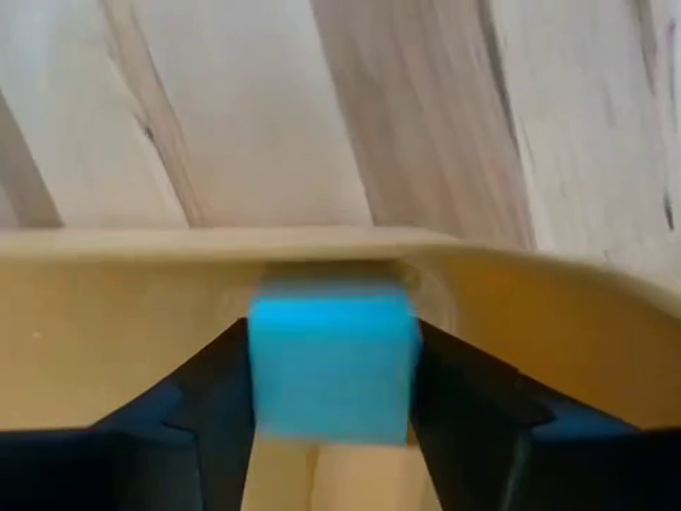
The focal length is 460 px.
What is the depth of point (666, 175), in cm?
13.0
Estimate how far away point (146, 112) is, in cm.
13.1
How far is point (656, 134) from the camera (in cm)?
12.7
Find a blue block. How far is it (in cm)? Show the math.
Pixel: (334, 335)
Edges: (334, 284), (334, 440)
Size in pixels = 440 - 284 = 156 px
Actual size ≈ 3.2 cm
Distance from the camera = focal length * actual size / size in pixels = 460 * 3.2 / 156 = 9.4 cm
